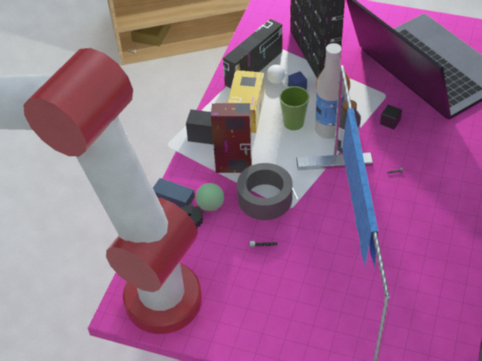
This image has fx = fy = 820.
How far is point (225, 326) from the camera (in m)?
1.497
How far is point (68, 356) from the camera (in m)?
2.159
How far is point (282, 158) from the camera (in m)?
1.761
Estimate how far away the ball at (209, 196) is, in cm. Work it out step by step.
Actual size ≈ 5.4 cm
Opposite edges: (209, 183), (209, 210)
Size in the image = 210 − 183 = 27 px
Distance from the camera = focal length × actual size / size in the image = 820 × 5.4 / 27 = 164.0 cm
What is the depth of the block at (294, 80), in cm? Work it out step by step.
Actual size ≈ 4.3 cm
Opposite edges: (288, 80), (306, 80)
Size in the image = 306 − 288 = 18 px
Distance from the camera = focal length × actual size / size in the image = 820 × 4.3 / 18 = 195.9 cm
